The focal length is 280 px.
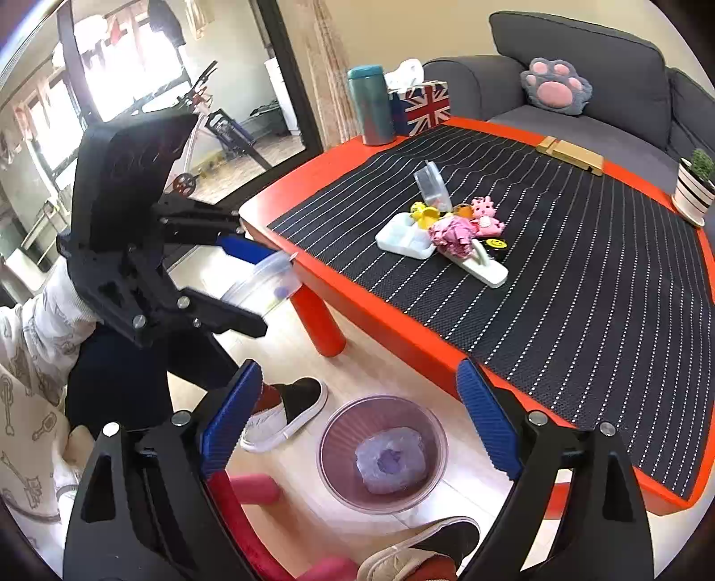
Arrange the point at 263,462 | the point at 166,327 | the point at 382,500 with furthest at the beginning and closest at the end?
the point at 263,462 > the point at 382,500 > the point at 166,327

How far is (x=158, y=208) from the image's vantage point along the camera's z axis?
0.544ft

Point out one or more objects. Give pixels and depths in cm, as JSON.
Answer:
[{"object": "Union Jack tissue box", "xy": [422, 104], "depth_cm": 45.2}, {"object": "bin", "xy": [382, 453], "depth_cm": 51.4}, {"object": "teal bottle", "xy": [370, 104], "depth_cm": 41.3}]

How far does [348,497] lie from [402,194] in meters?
0.475

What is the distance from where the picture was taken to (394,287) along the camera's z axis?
0.238 meters

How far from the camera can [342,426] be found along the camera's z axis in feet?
1.497

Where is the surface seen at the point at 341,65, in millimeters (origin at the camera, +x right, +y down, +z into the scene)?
(-81, -1182, 1089)

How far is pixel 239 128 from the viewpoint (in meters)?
1.445

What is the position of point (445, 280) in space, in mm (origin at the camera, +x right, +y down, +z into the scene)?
(77, -8, 229)

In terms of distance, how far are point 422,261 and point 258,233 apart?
0.794 ft

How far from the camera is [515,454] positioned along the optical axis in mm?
61

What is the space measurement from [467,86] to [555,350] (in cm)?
73.0

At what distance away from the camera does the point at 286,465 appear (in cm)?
56.5

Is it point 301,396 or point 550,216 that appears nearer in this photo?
point 550,216

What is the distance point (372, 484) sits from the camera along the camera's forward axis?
1.549 feet

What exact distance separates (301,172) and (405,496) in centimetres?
62.7

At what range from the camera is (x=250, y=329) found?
0.145 meters

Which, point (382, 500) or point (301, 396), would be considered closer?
point (382, 500)
